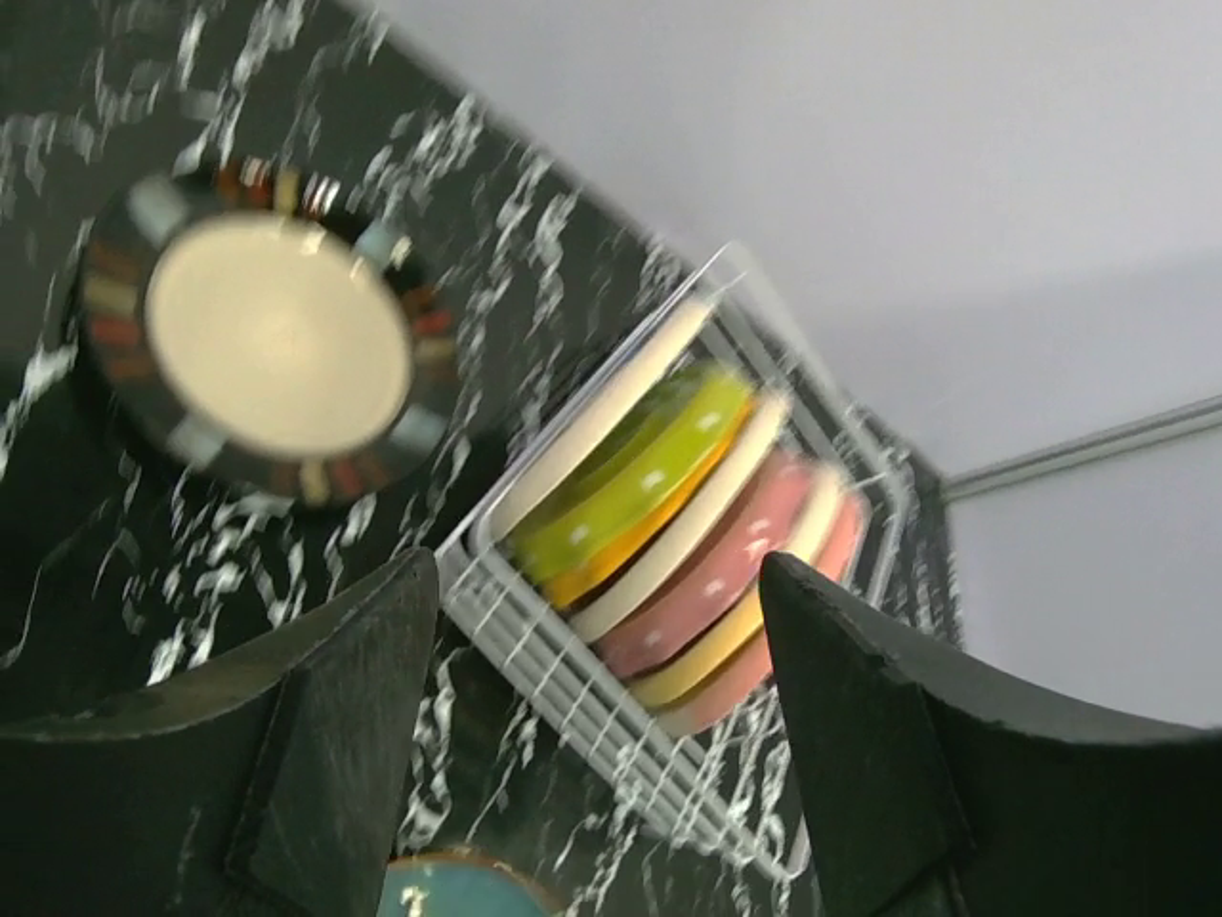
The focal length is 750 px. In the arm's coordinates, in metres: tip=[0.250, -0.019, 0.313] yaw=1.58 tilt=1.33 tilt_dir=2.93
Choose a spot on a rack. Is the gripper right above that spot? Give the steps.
Rack: at (663, 784)
Spot straight below the gripper: (185, 680)
Error right in the image ≈ 0.322 m
Error up in the image ≈ -0.050 m
Image right, in the arm's axes = (cos(yaw), sin(yaw)) = (cos(1.58), sin(1.58)) = (-0.009, 1.000)
Image up, in the arm's axes = (-sin(yaw), cos(yaw)) = (-1.000, -0.009)
Move = error right × image right + error up × image up = 0.322 × (-0.009, 1.000) + (-0.050) × (-1.000, -0.009) = (0.047, 0.322) m
New position = tip + move = (0.250, -0.019) + (0.047, 0.322) = (0.297, 0.303) m
Length of the move = √(0.047² + 0.322²) = 0.325 m
Lined up (within 0.02 m)? 0.325 ≥ 0.02, so no
